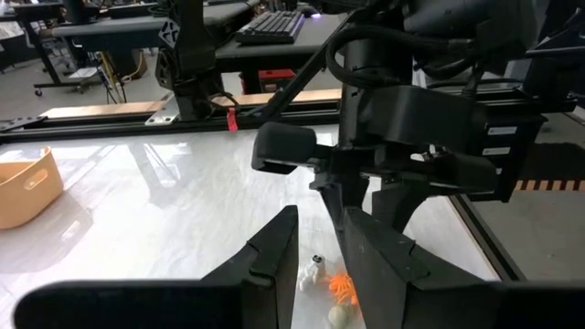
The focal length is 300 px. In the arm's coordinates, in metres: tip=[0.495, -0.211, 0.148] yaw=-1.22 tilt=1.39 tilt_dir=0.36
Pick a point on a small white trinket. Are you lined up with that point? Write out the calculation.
Small white trinket: at (314, 269)
Going straight down, the gripper lands: below the image
Error right in the image: about 0.002 m
Error up in the image: about 0.095 m
Image right, in the arm's axes = (cos(yaw), sin(yaw)) = (cos(-1.22), sin(-1.22)) = (0.344, -0.939)
Image up, in the arm's axes = (-sin(yaw), cos(yaw)) = (0.939, 0.344)
Move = error right * image right + error up * image up = 0.002 * (0.344, -0.939) + 0.095 * (0.939, 0.344) = (0.090, 0.031) m
Goal = tip + move = (0.495, -0.211) + (0.090, 0.031) = (0.585, -0.180) m
Distance to move = sqrt(0.090^2 + 0.031^2) = 0.095 m
Lined up (within 0.02 m)? 0.095 >= 0.02, so no
